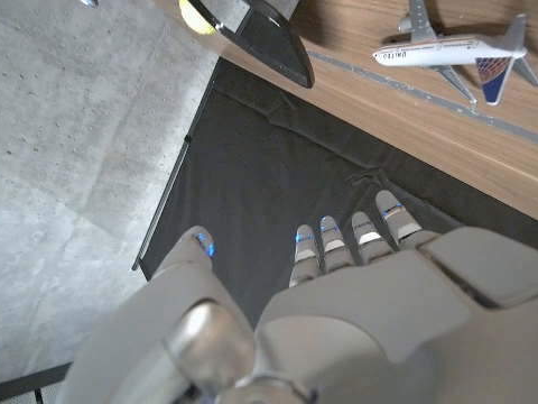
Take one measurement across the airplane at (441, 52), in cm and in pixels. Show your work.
Real size ≈ 11.6 cm
Edges: (384, 45), (528, 64)
Size in the image = sqrt((528 - 384)^2 + (64 - 45)^2) = 145 px
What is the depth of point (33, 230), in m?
0.883
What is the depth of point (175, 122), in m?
1.060
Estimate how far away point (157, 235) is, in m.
1.075
